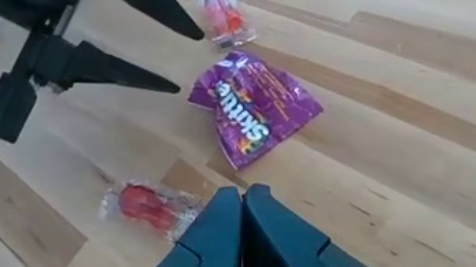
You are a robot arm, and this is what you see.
(1) check: width of the magenta-purple packet < 0.04 m?
Solution: No.
